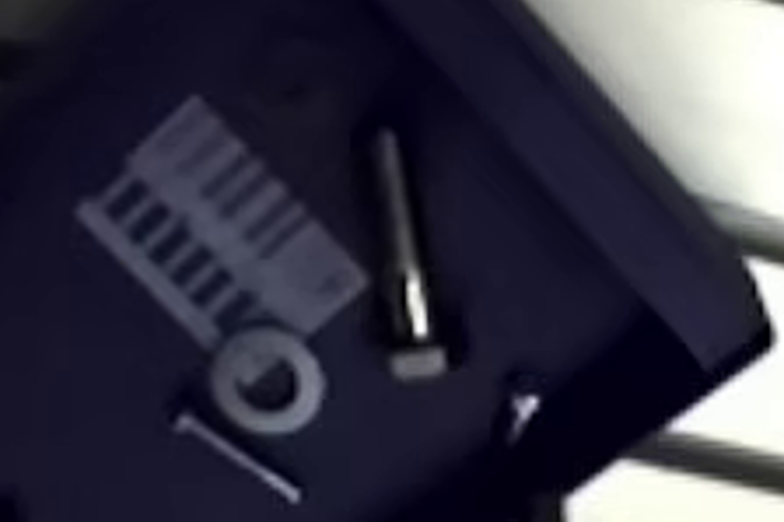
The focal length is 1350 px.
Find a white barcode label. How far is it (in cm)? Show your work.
Pixel: (204, 222)
Edges: (131, 152), (309, 330)
Size in the image = sqrt((309 - 131)**2 + (330 - 152)**2) = 252 px
Real size ~ 5.0 cm
Depth = focal length * real size / size in the image = 1350 * 5.0 / 252 = 26.8 cm
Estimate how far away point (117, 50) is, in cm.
23.9
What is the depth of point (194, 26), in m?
0.237
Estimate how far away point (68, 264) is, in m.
0.259
